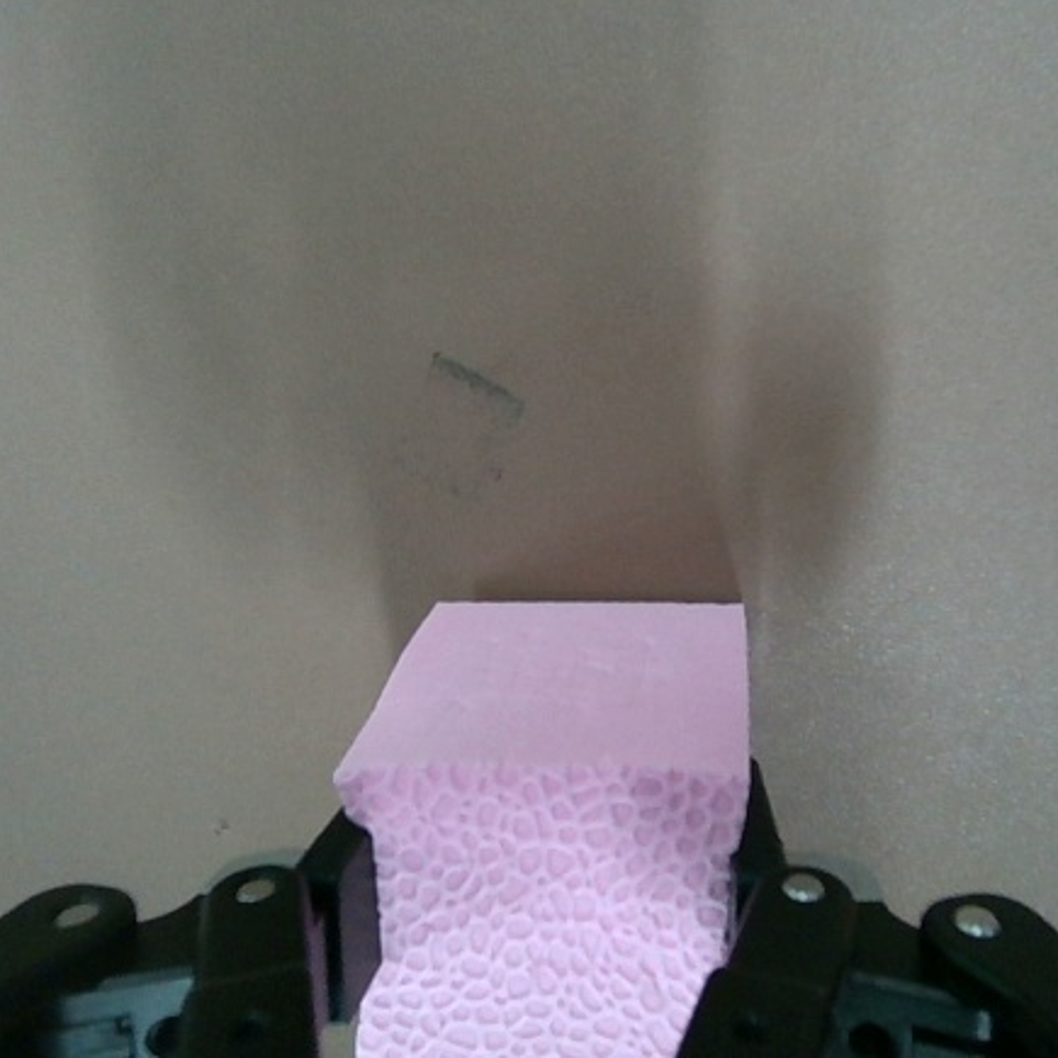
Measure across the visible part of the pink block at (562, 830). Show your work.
Physical size ~ 5.1 cm
Endpoints: (370, 830), (738, 830)
Size in pixels = 738 - 370 = 368 px
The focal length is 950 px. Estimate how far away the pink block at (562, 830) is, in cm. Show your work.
Depth = focal length * physical size / size in pixels = 950 * 5.1 / 368 = 13.2 cm
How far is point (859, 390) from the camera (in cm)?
17.0
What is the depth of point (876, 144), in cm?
15.9
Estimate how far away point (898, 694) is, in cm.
18.3
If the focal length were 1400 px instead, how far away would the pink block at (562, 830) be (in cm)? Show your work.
Depth = focal length * physical size / size in pixels = 1400 * 5.1 / 368 = 19.4 cm
